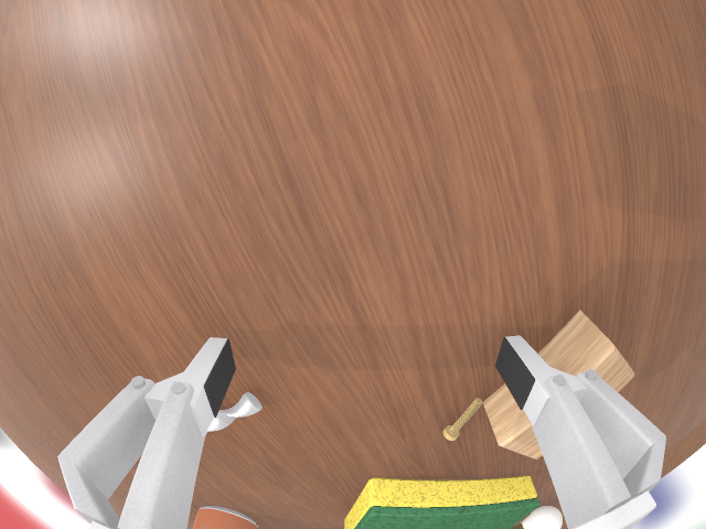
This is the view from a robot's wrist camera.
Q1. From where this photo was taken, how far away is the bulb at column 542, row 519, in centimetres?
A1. Around 17.0 cm.

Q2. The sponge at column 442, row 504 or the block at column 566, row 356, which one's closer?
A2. The block.

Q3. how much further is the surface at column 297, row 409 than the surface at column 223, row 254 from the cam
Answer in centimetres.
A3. Around 2.9 cm.

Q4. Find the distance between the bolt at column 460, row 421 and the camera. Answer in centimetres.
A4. Around 12.5 cm.

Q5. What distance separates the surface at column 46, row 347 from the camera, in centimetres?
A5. Around 12.7 cm.

